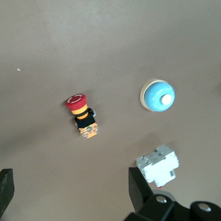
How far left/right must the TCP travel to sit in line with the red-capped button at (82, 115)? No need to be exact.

right: 1 cm

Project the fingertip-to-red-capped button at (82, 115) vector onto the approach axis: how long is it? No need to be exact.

approximately 19 cm

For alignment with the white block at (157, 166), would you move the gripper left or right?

right

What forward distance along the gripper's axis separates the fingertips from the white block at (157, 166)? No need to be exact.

approximately 23 cm

